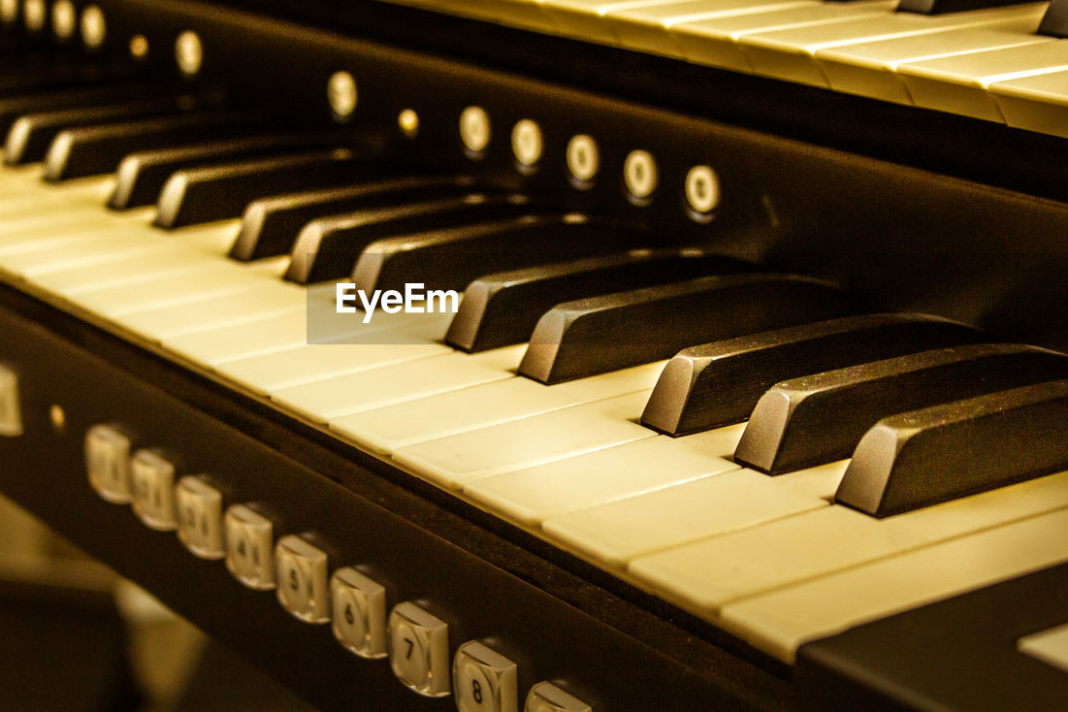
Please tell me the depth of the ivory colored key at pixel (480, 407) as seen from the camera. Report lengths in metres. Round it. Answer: About 0.45 m
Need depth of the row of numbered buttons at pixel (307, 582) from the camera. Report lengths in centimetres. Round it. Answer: About 48 cm
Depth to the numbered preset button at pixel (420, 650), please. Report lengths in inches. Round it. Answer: About 18 in
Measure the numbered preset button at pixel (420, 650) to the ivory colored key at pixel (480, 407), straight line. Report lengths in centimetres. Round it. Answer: About 5 cm
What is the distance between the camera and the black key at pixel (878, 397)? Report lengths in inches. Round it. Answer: About 17 in
